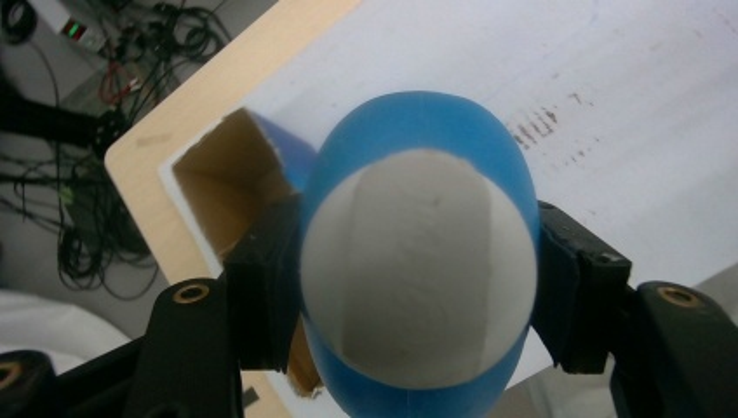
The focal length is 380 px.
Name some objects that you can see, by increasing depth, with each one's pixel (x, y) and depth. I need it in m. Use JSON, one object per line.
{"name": "open cardboard box", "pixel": [244, 162], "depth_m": 0.435}
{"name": "black cable", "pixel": [181, 30], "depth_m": 1.306}
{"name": "black cable", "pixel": [75, 262], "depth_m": 1.401}
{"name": "black cable", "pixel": [46, 223], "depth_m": 1.447}

